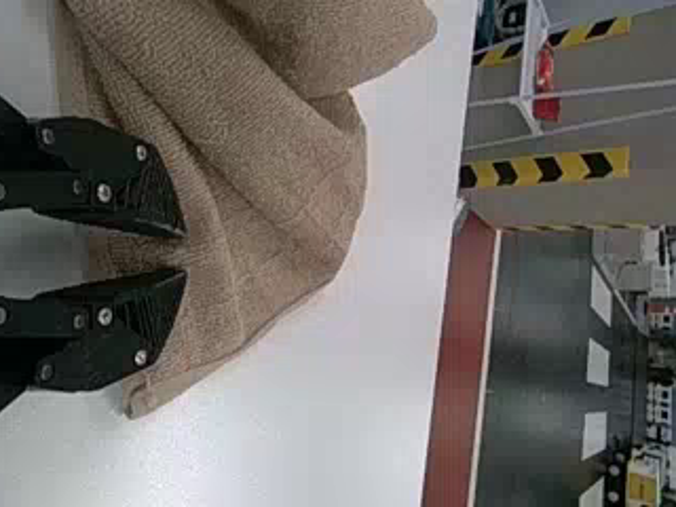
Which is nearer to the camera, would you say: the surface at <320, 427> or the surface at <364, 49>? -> The surface at <364, 49>.
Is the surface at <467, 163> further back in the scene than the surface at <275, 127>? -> Yes.
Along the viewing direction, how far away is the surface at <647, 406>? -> Around 39.8 ft.
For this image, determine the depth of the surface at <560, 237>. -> Around 14.8 ft.
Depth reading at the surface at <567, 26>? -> Around 6.8 ft.
